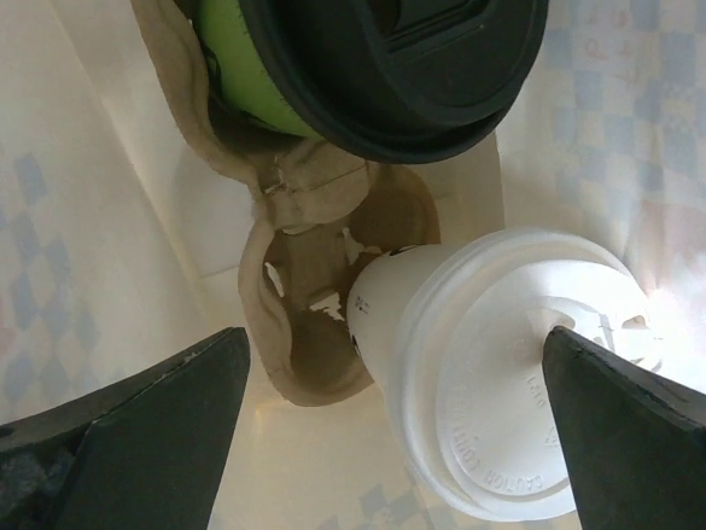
- Where does the white lid at x=527, y=283 sit laterally compared with the fingertips (mm)? Return JSON. Positive means right.
- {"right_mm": 36}
- Estimate how far from the lens the white lid at x=527, y=283 is. In mm, please. Return JSON.
- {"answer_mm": 140}
